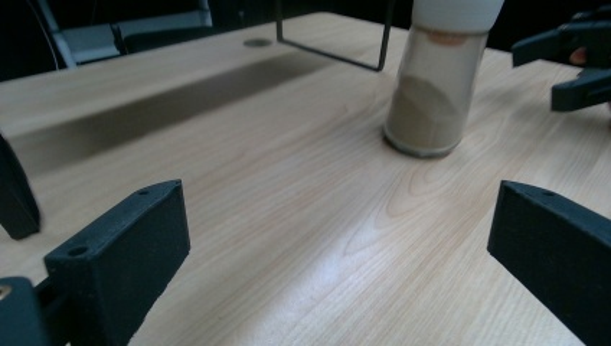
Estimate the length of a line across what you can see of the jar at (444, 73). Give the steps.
True span: about 7.9 cm
Edges: (401, 60), (473, 82)
Apparent span = sqrt((473 - 401)^2 + (82 - 60)^2) = 75 px
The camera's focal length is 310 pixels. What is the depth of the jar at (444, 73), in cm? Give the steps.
Depth = focal length * true span / apparent span = 310 * 7.9 / 75 = 32.7 cm
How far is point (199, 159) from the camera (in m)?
0.36
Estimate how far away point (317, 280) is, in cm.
24.2
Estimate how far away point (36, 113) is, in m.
0.44
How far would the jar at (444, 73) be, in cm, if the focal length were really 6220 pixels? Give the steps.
Depth = focal length * true span / apparent span = 6220 * 7.9 / 75 = 655.2 cm
